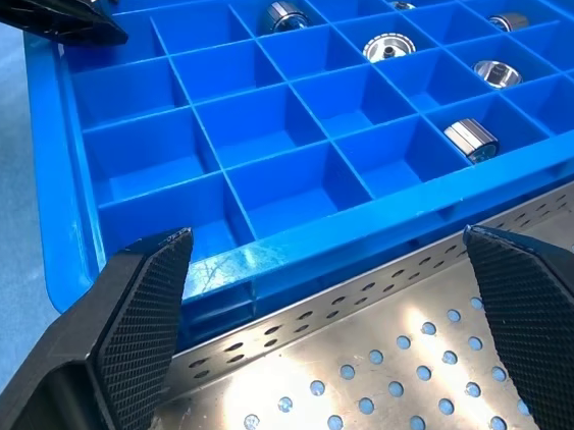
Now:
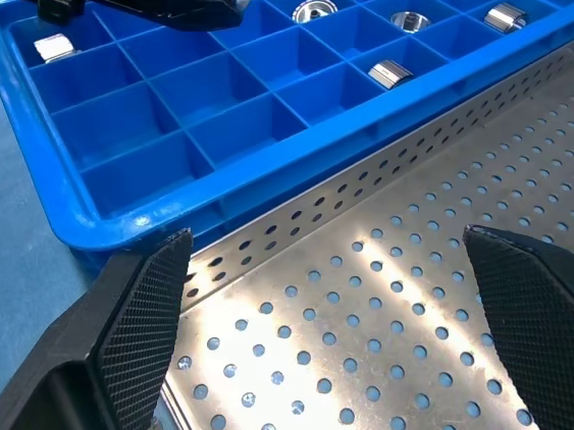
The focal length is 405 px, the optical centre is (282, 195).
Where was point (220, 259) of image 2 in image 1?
[240, 344]
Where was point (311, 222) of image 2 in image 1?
[353, 305]
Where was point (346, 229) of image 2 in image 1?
[392, 317]
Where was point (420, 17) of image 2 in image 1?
[510, 70]
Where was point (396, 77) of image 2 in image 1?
[477, 142]
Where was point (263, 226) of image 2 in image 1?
[297, 312]
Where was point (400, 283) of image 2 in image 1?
[449, 401]
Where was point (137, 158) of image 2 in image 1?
[166, 199]
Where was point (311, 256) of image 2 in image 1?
[347, 344]
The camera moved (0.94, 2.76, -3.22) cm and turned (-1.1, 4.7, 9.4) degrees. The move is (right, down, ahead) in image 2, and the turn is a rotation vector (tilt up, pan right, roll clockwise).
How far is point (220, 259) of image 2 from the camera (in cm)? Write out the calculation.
Match in image 1: (240, 344)
Lens distortion: small
Without the rotation = (240, 344) rotated by (1.1, -4.7, -9.4) degrees = (231, 344)
Disparity in y = 344 − 259 = 85 px
Pixels from centre = 344 − 195 = 149 px
Depth = (focal length × move down − pixels from centre × move ahead) / disparity = (405 × 2.76 − 149 × (-3.22)) / 85 = (1117.8 − (-479.78)) / 85 = 1597.58 / 85 = 18.8 cm
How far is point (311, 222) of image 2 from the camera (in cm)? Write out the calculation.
Match in image 1: (353, 305)
Lens distortion: small
Without the rotation = (353, 305) rotated by (1.1, -4.7, -9.4) degrees = (335, 285)
Disparity in y = 285 − 222 = 63 px
Pixels from centre = 285 − 195 = 90 px
Depth = (focal length × move down − pixels from centre × move ahead) / disparity = (405 × 2.76 − 90 × (-3.22)) / 63 = (1117.8 − (-289.8)) / 63 = 1407.6 / 63 = 22.3 cm
